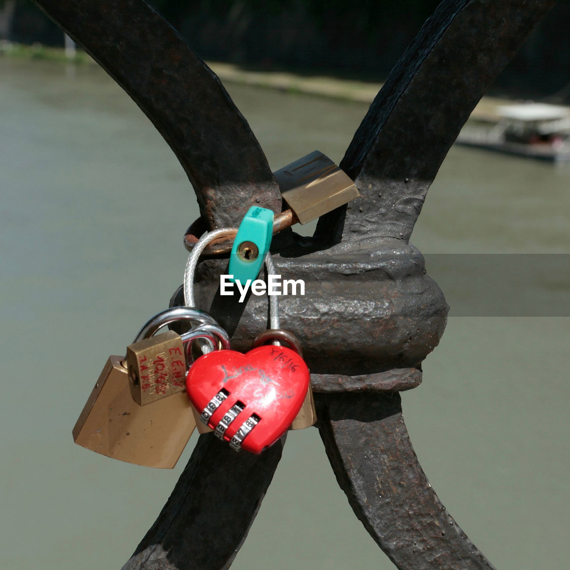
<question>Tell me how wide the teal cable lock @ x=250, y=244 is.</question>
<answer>I'd say 1.3 centimeters.</answer>
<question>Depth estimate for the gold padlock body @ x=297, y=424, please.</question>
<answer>That's 43.7 centimeters.</answer>
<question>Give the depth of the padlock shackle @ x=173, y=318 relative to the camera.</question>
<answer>Around 42.1 centimeters.</answer>
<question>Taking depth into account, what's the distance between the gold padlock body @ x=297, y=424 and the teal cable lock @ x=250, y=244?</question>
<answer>Roughly 7.0 centimeters in a straight line.</answer>
